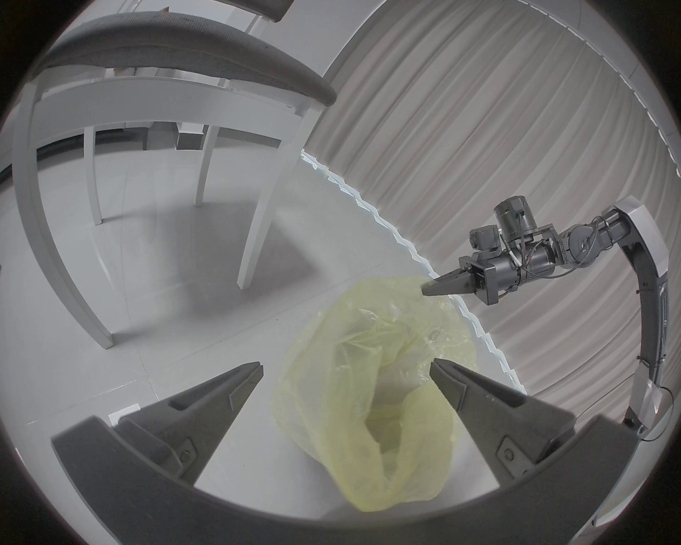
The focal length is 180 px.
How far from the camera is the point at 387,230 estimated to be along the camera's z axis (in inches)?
53.83

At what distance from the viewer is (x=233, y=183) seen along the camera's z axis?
0.70m

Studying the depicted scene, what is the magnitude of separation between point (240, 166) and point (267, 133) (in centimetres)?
89.6

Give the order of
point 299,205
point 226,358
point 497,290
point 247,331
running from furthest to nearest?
point 299,205, point 247,331, point 226,358, point 497,290

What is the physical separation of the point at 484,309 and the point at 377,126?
5.385 ft

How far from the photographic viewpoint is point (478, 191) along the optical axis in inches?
38.48

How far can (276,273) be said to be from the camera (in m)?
0.52

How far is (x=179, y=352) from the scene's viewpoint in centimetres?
25.6

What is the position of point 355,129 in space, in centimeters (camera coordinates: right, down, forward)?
(11.6, -121.3, 130.0)

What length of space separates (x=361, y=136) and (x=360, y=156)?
0.643 feet

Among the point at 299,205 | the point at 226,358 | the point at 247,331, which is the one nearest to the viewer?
the point at 226,358

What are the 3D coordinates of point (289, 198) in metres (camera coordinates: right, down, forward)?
(-0.264, -0.381, 0.871)

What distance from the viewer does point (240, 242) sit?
20.24 inches

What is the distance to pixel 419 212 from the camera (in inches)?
49.12

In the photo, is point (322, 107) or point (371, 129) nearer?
point (322, 107)

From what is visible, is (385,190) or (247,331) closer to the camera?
(247,331)

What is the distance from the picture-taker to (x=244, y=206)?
25.10 inches

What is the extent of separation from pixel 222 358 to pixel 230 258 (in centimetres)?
27.0

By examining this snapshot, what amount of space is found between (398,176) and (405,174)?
0.07m

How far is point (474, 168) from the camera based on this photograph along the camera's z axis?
37.48 inches

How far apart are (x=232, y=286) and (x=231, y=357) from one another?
0.18m

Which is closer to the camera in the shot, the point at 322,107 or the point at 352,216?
the point at 322,107

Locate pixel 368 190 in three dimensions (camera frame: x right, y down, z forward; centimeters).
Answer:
(21.6, -67.3, 140.9)
